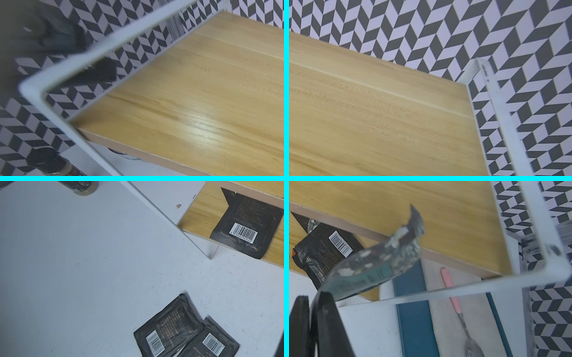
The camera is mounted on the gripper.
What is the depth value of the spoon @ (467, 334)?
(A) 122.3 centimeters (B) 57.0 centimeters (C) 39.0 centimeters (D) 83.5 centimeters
C

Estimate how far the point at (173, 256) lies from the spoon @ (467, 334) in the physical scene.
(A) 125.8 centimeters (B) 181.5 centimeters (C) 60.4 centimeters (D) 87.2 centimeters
C

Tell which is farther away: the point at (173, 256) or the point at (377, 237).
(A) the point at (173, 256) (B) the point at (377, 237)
A

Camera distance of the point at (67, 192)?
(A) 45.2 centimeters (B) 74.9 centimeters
A

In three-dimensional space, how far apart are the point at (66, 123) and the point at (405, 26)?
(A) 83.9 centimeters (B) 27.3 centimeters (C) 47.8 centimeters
C

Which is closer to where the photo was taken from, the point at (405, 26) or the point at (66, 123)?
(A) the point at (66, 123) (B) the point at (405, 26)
A

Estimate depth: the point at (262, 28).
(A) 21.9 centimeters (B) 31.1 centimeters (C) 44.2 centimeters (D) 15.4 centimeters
A

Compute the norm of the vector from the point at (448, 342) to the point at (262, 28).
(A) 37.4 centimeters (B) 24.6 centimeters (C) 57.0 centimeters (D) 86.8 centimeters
C

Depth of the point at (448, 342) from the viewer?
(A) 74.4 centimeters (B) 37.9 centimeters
B

